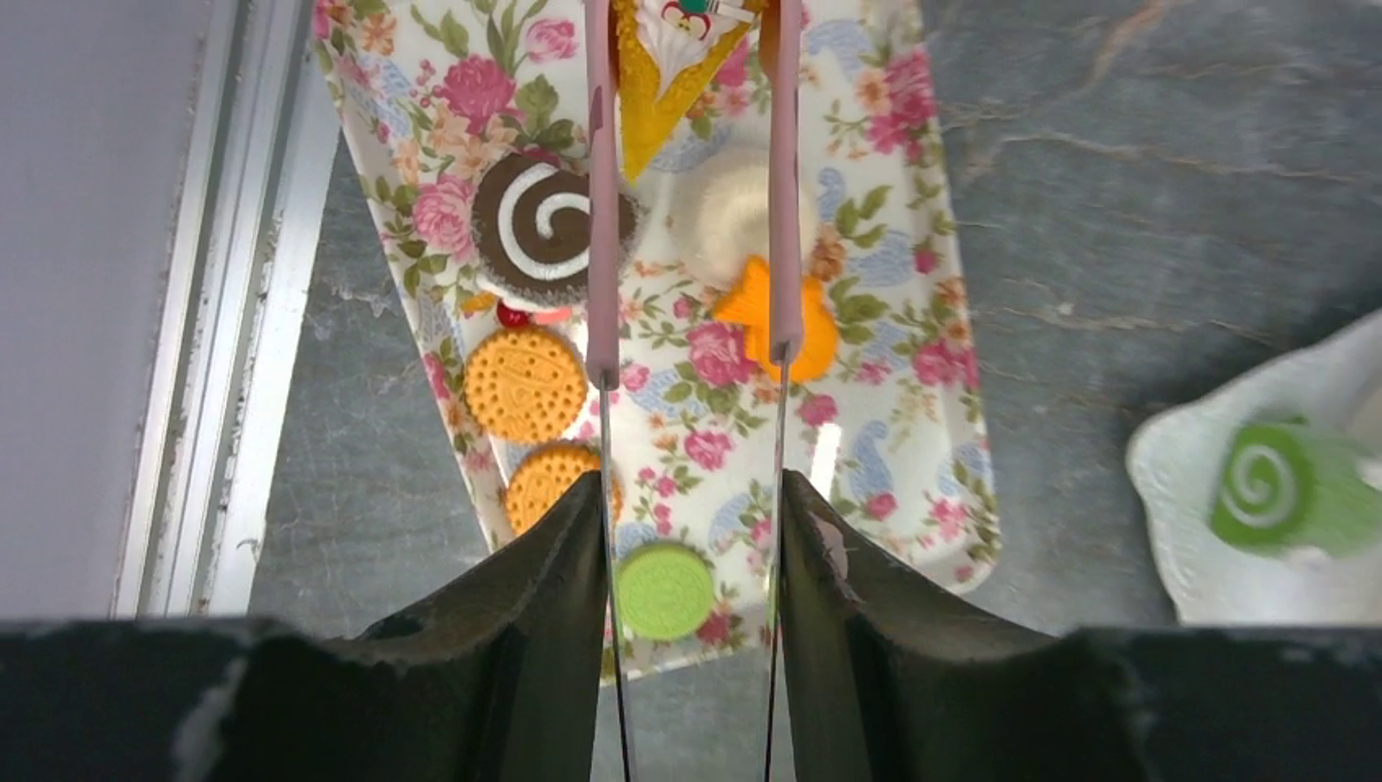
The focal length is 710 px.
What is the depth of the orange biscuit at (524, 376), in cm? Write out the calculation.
True size: about 4.7 cm
Edge pixels: (524, 328), (524, 443)
Size in the image = 443 - 328 = 115 px
Distance from the camera = focal length * true size / size in the image = 710 * 4.7 / 115 = 29.0 cm
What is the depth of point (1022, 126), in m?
0.28
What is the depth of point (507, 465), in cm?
29.9
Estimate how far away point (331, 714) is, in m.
0.04
